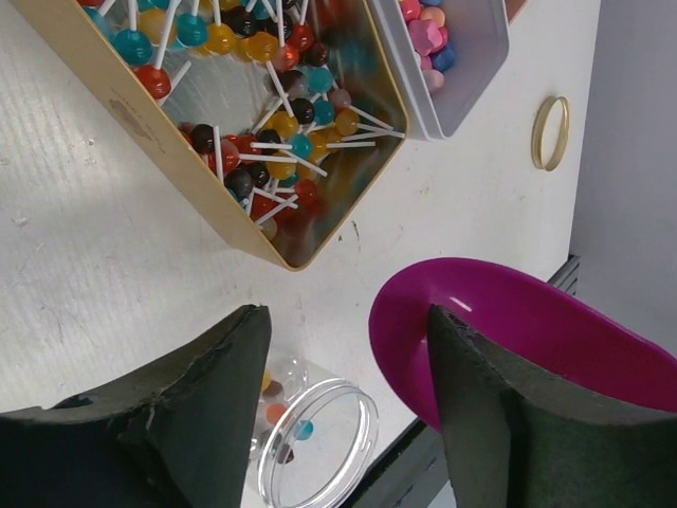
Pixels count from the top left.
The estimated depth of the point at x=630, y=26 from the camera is 58 centimeters.
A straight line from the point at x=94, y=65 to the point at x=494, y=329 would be 16 centimeters long.
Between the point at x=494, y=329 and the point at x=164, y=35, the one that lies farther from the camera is the point at x=164, y=35.
